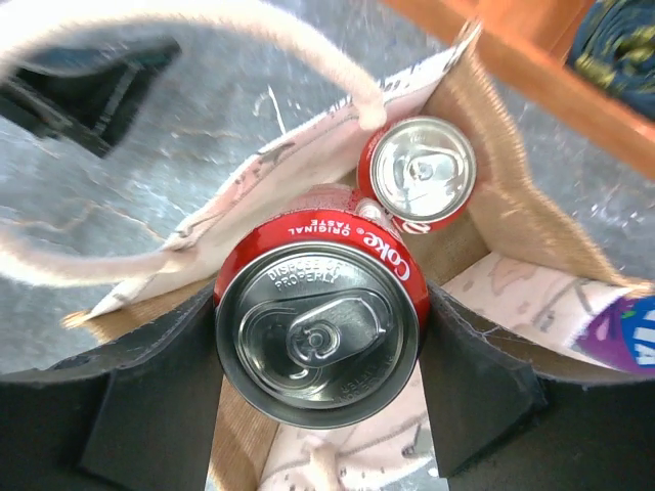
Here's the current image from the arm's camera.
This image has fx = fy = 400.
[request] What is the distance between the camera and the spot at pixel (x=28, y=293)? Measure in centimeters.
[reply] 34 cm
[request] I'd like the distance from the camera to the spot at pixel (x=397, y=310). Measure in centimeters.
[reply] 11 cm
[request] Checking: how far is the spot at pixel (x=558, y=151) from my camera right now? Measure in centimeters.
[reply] 31 cm
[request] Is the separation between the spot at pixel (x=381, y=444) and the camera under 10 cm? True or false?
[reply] false
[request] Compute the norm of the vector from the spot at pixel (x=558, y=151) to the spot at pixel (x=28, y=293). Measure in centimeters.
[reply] 45 cm
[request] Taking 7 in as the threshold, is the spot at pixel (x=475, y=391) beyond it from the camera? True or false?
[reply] false
